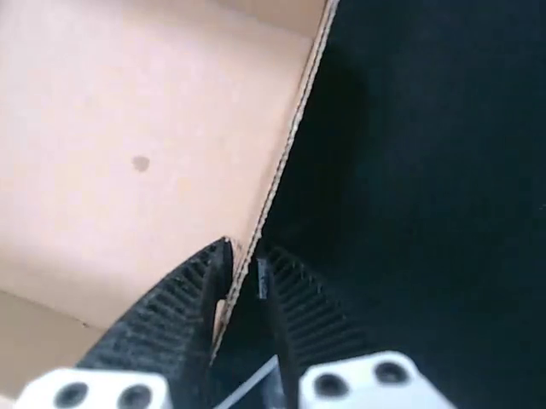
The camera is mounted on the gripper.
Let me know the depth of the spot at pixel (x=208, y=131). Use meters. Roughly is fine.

about 0.17 meters

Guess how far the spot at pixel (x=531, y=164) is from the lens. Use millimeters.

about 172 millimeters

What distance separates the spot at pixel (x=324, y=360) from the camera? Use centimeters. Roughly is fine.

about 9 centimeters

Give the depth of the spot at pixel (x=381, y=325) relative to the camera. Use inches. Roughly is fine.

about 7 inches

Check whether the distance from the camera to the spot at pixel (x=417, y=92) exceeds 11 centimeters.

yes

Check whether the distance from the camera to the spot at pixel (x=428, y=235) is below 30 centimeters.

yes

